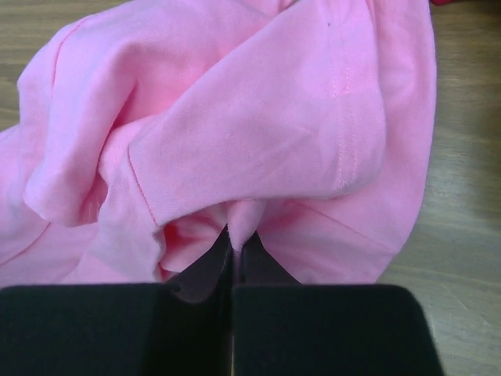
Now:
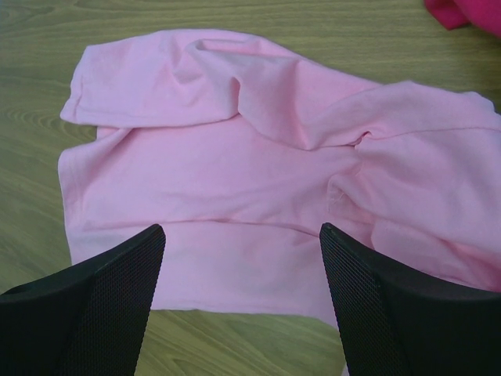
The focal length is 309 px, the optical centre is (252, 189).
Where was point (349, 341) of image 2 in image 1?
on the gripper
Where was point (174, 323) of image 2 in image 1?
out of view
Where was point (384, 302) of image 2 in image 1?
on the gripper
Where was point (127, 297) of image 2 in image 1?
on the gripper
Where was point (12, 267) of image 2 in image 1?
out of view
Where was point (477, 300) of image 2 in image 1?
on the gripper
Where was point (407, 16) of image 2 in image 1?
out of view
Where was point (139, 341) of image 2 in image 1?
on the gripper
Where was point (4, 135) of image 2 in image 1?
out of view
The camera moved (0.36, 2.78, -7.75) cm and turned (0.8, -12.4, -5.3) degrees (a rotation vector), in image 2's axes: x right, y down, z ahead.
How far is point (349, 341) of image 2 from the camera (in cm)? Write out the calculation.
Same point in image 1: it moves with the camera, so can't triangulate
Depth ≈ 10.5 cm
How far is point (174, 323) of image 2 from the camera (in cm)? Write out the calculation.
Same point in image 1: out of view, so can't triangulate
Depth ≈ 31.7 cm
